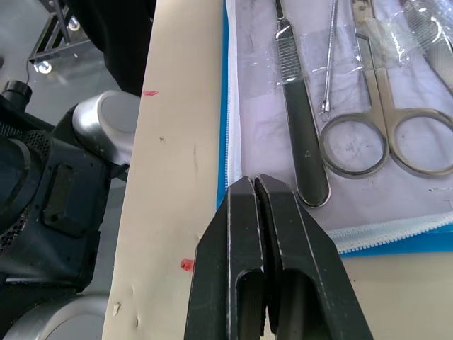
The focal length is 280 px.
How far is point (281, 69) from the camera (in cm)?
13.5
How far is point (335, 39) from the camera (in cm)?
13.6
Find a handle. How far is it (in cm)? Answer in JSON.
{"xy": [313, 189], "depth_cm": 10.0}
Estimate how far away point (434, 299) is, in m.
0.08
